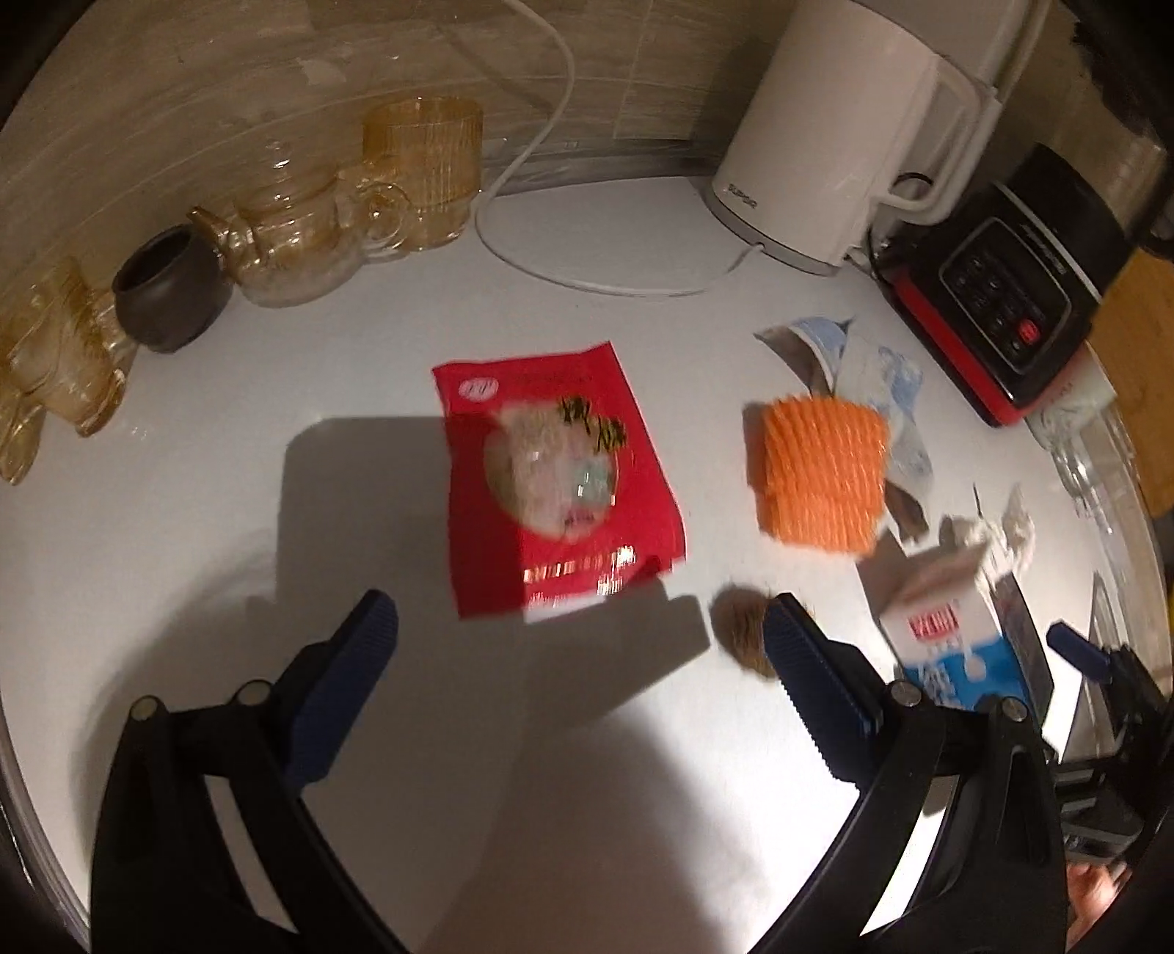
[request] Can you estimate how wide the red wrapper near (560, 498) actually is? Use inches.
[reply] 3.5 in.
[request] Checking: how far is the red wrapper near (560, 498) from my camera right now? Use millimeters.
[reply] 177 mm.
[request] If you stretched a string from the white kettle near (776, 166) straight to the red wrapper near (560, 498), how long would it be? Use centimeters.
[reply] 31.7 cm.
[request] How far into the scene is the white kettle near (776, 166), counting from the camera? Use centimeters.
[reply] 27.0 cm.
